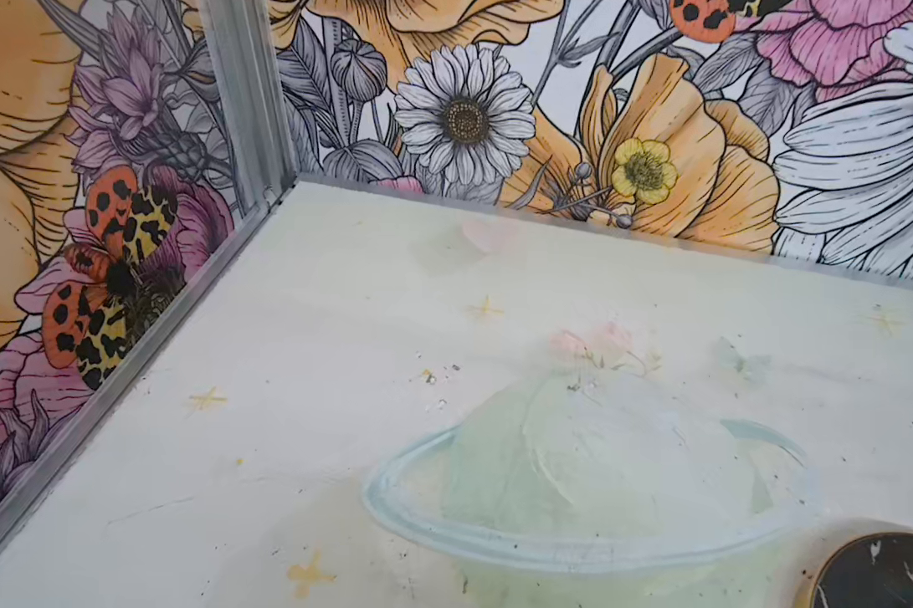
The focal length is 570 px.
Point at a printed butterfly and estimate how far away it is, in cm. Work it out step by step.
Position in the image: (100, 313)
Edge pixels: (79, 372), (153, 186)
Apparent size = sqrt((153 - 79)^2 + (372 - 186)^2) = 200 px
Real size: about 13.8 cm
Distance from the camera = focal length * real size / apparent size = 570 * 13.8 / 200 = 39.3 cm
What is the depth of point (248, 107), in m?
0.51
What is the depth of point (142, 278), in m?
0.43
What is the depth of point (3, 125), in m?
0.31
